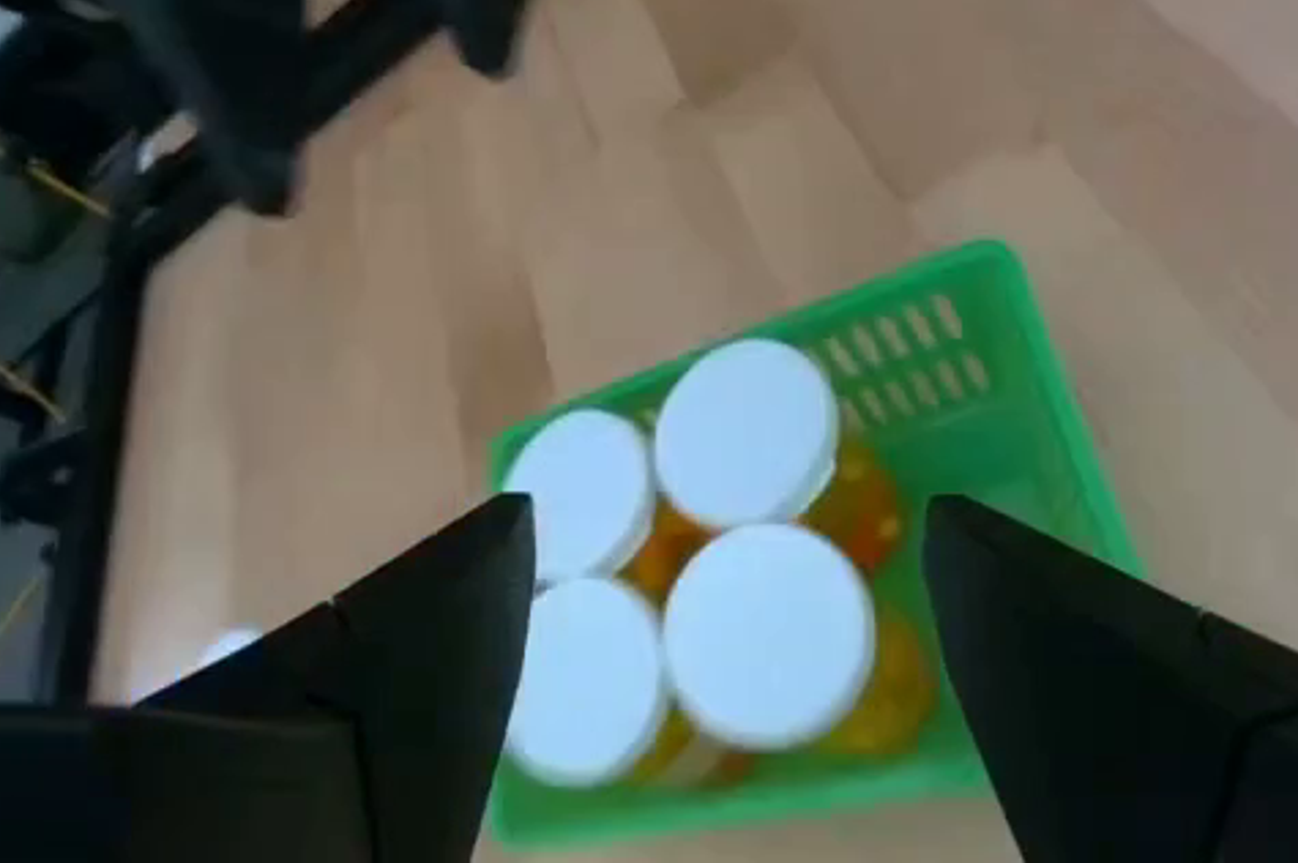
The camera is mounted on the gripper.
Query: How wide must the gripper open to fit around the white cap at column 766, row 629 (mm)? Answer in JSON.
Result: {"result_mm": 45}
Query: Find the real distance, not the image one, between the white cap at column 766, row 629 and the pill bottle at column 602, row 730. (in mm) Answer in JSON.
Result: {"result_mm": 43}
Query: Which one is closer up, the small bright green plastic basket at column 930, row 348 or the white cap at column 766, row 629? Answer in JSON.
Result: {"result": "white cap"}
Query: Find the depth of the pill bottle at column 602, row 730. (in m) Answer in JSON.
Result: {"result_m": 0.192}
